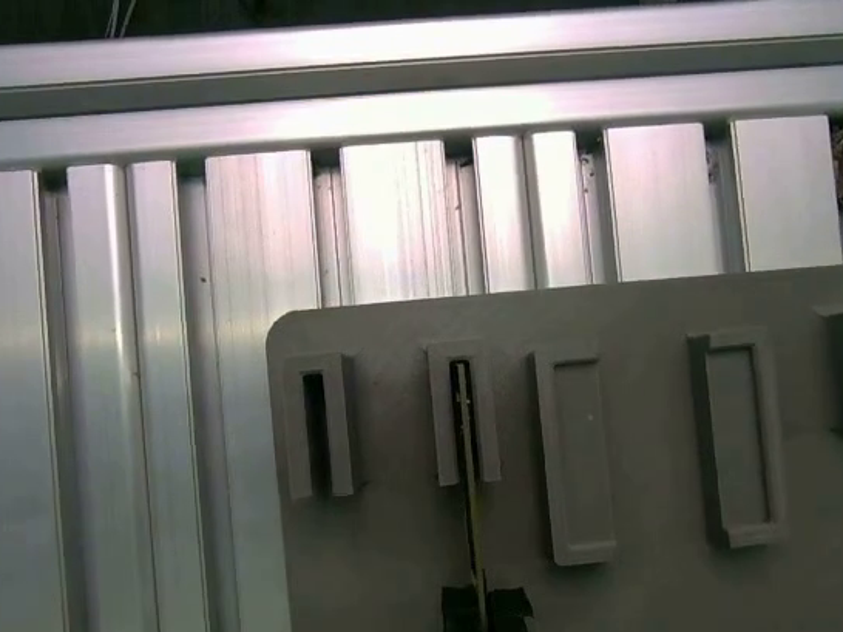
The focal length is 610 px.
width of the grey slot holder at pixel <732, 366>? Approximately 2.1 cm.
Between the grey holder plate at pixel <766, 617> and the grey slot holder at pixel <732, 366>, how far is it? Approximately 7.3 cm.
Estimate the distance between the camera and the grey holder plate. Approximately 17.3 cm.
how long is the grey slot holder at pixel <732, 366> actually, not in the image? Approximately 5.9 cm.
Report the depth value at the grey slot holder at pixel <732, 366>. Approximately 16.9 cm.
